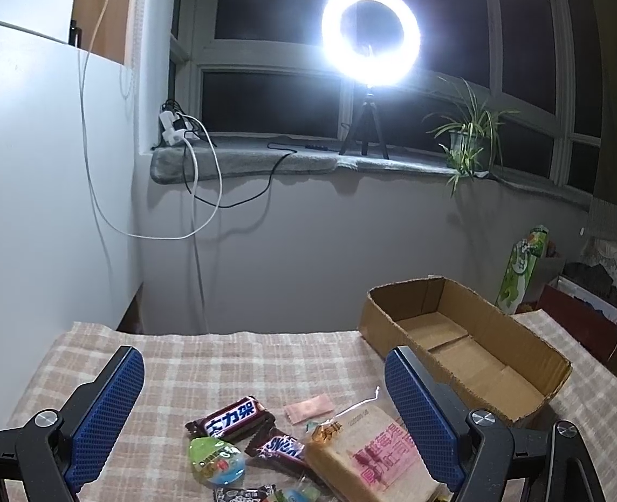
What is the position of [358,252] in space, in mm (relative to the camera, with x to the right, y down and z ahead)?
(125, 3, 826)

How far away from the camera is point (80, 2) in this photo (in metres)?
0.453

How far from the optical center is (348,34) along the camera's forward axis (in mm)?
697

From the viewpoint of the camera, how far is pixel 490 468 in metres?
0.054

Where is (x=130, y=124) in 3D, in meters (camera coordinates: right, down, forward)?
(-0.366, -0.271, 0.588)

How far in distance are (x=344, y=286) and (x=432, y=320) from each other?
0.397 metres

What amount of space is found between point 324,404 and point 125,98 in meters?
0.638

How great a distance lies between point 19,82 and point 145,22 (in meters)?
0.478

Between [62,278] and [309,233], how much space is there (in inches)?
21.60

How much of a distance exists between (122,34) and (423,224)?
854 millimetres

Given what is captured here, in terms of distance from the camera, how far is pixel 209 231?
0.740 m

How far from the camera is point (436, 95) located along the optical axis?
4.748ft

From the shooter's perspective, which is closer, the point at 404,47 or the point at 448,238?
the point at 404,47

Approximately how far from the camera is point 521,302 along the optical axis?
0.886 m

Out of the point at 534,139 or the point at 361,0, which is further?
the point at 534,139

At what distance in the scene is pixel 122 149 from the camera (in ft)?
1.851

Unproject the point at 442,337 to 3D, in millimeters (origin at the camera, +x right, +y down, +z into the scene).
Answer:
(190, 118, 428)

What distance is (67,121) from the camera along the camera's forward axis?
0.337m

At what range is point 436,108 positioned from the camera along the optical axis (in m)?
1.480

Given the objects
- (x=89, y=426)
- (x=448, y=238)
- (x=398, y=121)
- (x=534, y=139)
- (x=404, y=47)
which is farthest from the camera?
(x=534, y=139)

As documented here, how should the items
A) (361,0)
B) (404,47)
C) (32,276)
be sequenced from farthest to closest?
1. (404,47)
2. (361,0)
3. (32,276)

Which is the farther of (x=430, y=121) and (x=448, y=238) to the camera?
(x=430, y=121)

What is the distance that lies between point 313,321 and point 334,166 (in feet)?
1.329
